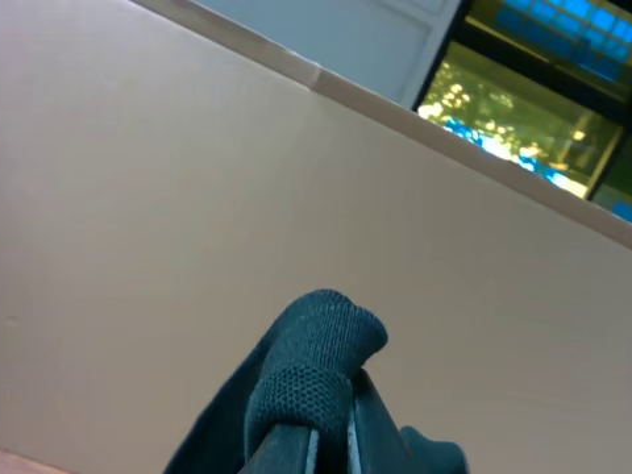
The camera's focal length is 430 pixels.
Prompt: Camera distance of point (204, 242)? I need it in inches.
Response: 24.3

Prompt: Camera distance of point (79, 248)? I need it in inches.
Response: 24.9

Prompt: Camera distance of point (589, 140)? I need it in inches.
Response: 86.2

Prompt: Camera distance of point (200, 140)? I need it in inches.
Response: 22.6

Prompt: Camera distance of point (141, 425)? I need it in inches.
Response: 27.9

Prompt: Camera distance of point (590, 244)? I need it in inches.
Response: 22.8

